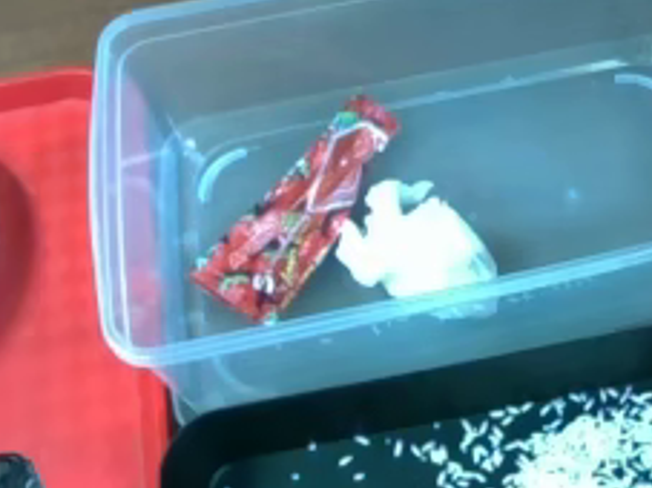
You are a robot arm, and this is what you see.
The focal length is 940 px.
Q1. Check if the spot at <61, 432> is closer to camera than the spot at <610, 285>. (yes/no)
A1. no

Q2. The spot at <222, 58> — depth? Use mm.
A2. 477 mm

Q3. please estimate depth for the spot at <311, 205>
Use mm.
A3. 481 mm

Q4. Give me the range from the camera to the spot at <541, 64>. Use mm.
A4. 513 mm

Q5. How far away from the viewer does the spot at <27, 251> sit? Use mm.
A5. 518 mm

Q6. The spot at <1, 308> is how far from the camera? Use mm.
A6. 504 mm

Q7. Length of the straight line joining the spot at <610, 285> and the spot at <311, 205>? Use mm.
A7. 166 mm

